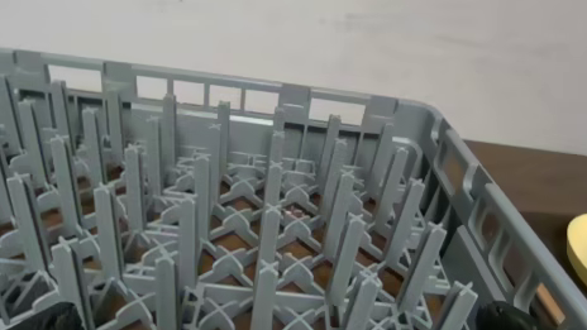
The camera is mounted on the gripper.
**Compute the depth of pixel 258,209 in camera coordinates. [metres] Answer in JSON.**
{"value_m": 0.396}

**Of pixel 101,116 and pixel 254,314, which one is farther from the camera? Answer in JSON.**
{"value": "pixel 101,116"}

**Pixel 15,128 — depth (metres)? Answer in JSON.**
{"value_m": 0.413}

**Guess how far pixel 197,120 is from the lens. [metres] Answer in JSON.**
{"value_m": 0.450}

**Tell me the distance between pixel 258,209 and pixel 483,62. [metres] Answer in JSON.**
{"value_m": 0.401}

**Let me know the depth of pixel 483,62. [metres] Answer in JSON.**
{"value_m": 0.588}

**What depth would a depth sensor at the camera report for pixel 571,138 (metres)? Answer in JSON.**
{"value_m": 0.646}

